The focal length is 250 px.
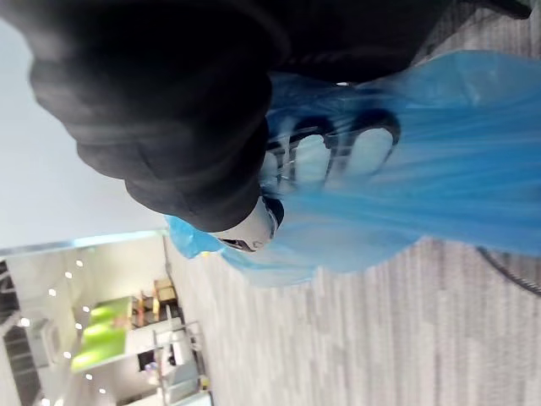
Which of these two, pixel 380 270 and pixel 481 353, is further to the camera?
pixel 380 270

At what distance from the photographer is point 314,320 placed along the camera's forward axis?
1064 mm

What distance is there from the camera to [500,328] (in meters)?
0.483

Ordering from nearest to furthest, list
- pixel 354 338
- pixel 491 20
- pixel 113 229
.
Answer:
1. pixel 491 20
2. pixel 354 338
3. pixel 113 229

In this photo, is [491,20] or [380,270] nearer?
[491,20]

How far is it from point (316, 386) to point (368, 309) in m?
0.583

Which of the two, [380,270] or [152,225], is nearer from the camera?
[380,270]

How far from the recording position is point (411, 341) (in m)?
0.668

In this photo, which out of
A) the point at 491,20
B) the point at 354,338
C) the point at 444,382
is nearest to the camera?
the point at 491,20

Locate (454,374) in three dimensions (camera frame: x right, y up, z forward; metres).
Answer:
(0.439, -0.375, 0.575)

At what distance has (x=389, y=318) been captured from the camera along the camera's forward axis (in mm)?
720

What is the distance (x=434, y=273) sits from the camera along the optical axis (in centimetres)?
58.6

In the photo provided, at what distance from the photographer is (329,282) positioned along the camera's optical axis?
937 mm

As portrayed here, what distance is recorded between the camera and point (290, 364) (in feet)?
4.347

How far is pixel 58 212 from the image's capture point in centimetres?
111.2

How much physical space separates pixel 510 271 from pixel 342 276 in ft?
1.502

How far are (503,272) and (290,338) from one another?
1023 millimetres

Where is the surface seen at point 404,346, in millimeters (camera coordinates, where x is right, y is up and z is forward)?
(383, -366, 686)

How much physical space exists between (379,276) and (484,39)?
57.3 cm

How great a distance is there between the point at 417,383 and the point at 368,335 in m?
0.168

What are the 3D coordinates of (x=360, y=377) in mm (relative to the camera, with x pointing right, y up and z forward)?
(329, -563, 857)

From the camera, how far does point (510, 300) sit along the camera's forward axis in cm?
46.3

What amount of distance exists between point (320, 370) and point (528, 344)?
0.796m
